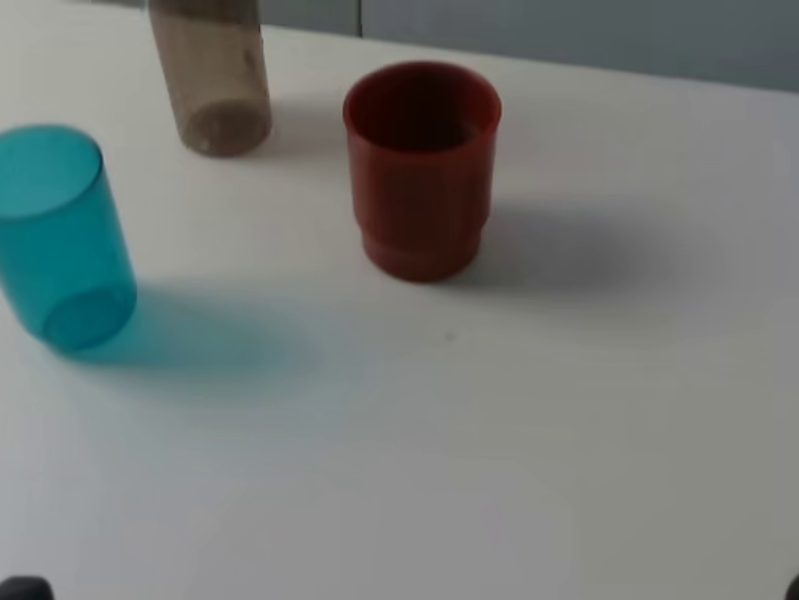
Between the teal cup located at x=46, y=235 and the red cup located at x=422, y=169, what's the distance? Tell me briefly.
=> Around 181 mm, point to point.
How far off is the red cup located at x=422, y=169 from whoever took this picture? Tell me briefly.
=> About 453 mm from the camera.
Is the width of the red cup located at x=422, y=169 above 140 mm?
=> No.
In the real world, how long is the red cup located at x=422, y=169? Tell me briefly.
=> 117 mm.
